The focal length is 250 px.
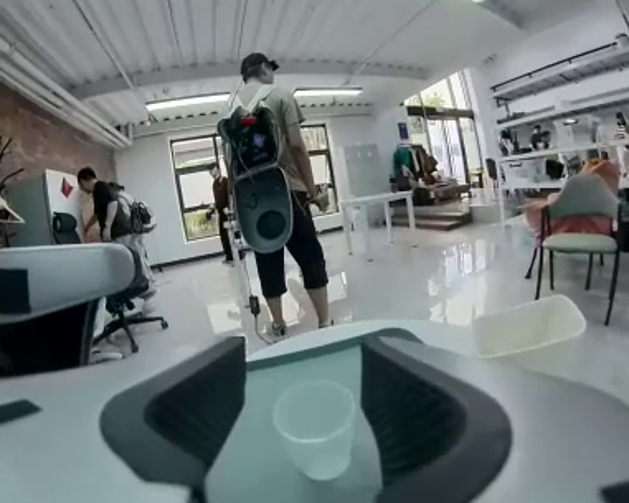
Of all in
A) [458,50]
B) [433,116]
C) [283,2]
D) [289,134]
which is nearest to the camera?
[289,134]

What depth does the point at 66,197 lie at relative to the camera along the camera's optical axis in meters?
1.56

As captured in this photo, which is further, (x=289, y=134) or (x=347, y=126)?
(x=347, y=126)

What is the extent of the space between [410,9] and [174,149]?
4508 millimetres

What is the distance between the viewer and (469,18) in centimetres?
205.2

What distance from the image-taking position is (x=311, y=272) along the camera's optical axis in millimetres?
1514

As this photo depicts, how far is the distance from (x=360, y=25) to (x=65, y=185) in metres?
3.63

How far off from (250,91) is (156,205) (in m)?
4.00

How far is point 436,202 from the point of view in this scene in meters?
5.13

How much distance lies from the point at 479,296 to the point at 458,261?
2.776 ft

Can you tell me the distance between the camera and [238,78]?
274.0 cm

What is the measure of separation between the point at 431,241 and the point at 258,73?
310.5 centimetres

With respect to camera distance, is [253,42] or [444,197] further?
[444,197]

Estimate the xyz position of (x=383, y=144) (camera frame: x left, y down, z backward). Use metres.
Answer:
(-1.594, -2.372, -5.158)

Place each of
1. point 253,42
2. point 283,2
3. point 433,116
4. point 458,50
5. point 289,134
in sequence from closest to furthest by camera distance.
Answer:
1. point 289,134
2. point 283,2
3. point 253,42
4. point 458,50
5. point 433,116

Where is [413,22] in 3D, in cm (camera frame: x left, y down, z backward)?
(-130.3, -277.2, -220.1)

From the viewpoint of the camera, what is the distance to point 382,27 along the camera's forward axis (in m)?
2.30

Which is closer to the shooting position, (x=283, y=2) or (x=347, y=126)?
(x=283, y=2)

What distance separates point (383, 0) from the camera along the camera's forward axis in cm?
180.9

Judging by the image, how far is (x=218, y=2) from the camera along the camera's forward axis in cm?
150.6

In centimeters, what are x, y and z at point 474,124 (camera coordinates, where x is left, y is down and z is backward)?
(-359.8, -267.3, -454.4)

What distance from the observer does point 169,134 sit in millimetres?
3994

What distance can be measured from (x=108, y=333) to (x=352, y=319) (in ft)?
6.44
